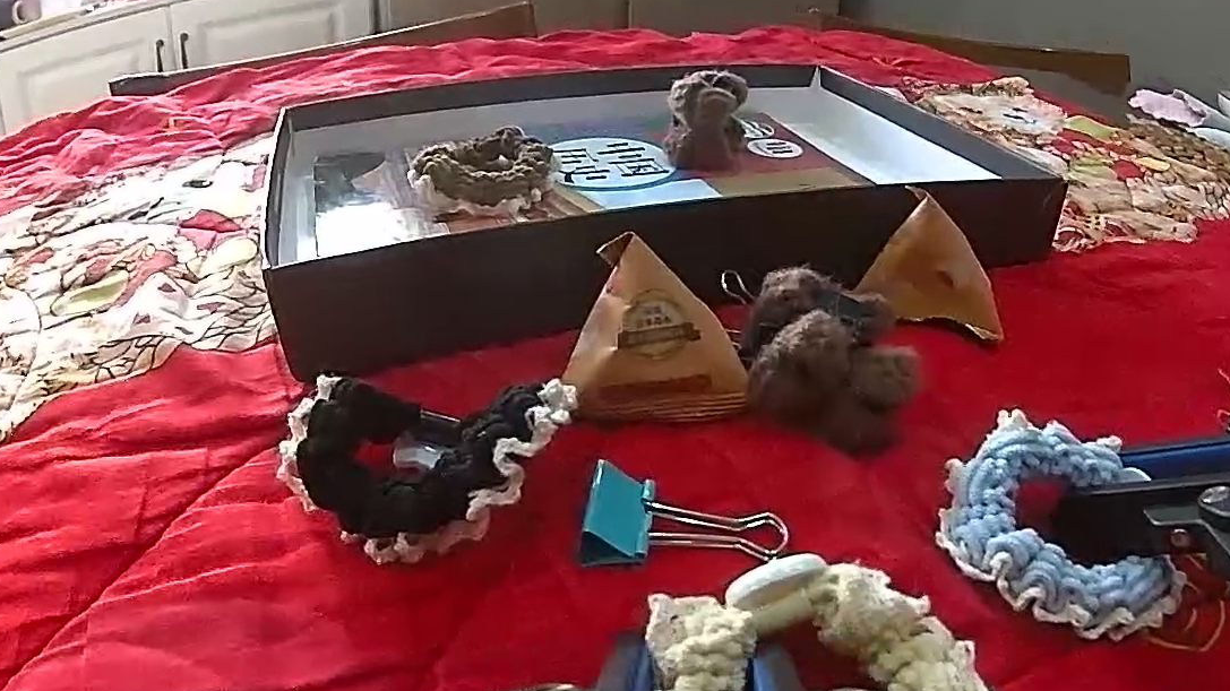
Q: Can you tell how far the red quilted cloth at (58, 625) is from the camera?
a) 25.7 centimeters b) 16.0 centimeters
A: b)
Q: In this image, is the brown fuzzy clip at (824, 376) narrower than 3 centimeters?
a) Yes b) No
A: b)
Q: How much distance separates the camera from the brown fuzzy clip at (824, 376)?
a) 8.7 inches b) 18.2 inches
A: a)
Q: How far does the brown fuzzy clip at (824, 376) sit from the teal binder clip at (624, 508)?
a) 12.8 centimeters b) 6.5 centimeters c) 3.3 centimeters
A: b)
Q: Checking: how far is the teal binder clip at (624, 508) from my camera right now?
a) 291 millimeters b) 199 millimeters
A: b)
